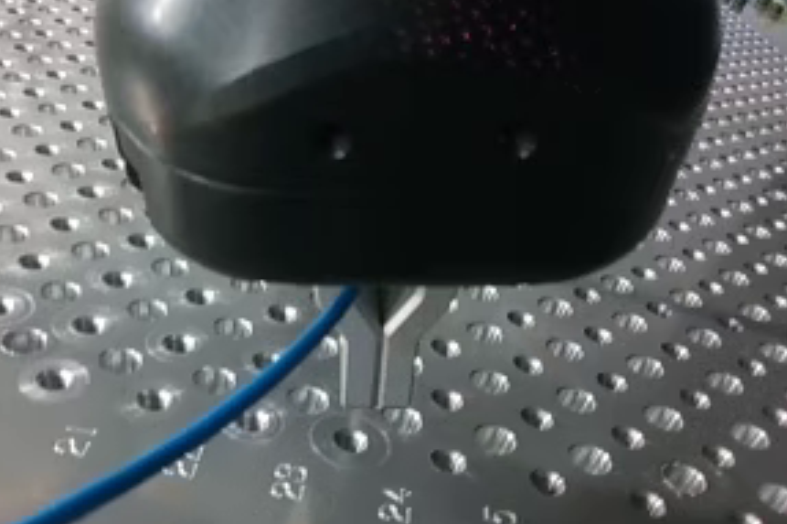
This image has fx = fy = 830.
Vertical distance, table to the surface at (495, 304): 0 millimeters
